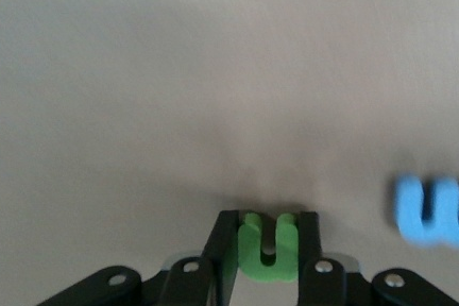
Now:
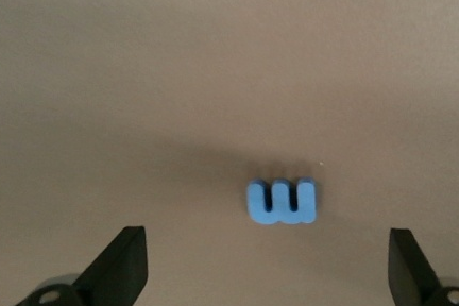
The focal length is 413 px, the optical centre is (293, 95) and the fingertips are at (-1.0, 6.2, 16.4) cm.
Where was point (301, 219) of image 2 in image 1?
out of view
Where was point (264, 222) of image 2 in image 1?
[418, 242]
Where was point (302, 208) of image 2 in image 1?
out of view
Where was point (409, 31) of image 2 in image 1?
out of view
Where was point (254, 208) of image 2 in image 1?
[408, 219]
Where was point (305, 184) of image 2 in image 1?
out of view
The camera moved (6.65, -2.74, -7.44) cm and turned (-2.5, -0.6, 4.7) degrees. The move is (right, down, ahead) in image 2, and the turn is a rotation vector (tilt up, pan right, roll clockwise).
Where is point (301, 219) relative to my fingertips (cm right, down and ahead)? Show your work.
Same point in image 1: out of view, so can't triangulate
Depth: about 22.4 cm
Right of the camera = (x - centre x) * depth / focal length = (301 - 293) * 22.4 / 413 = 0.4 cm
Down from the camera = (y - centre y) * depth / focal length = (219 - 95) * 22.4 / 413 = 6.7 cm
Offset = (right, down, depth) - fingertips = (0.4, 6.7, 22.4) - (-1.0, 6.2, 16.4) = (1.4, 0.5, 6.0) cm
Would the fingertips close on that exact spot? no
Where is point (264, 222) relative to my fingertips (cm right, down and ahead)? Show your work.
Same point in image 1: (418, 242)
Lens distortion: small
Corrected for the turn = (418, 242) rotated by (2.5, 0.6, -4.7) degrees = (432, 212)
Parallax in x = 432 - 264 = 168 px
Pixels from centre = 432 - 293 = 139 px
Depth = (focal length * move right - pixels from centre * move ahead) / parallax = (413 * 6.65 - 139 * (-7.44)) / 168 = (2746.45 - (-1034.16)) / 168 = 3780.61 / 168 = 22.5 cm
Right of the camera = (x - centre x) * depth / focal length = (264 - 293) * 22.5 / 413 = -1.6 cm
Down from the camera = (y - centre y) * depth / focal length = (222 - 95) * 22.5 / 413 = 6.9 cm
Offset = (right, down, depth) - fingertips = (-1.6, 6.9, 22.5) - (-1.0, 6.2, 16.4) = (-0.6, 0.7, 6.1) cm
Would the fingertips close on that exact spot? no
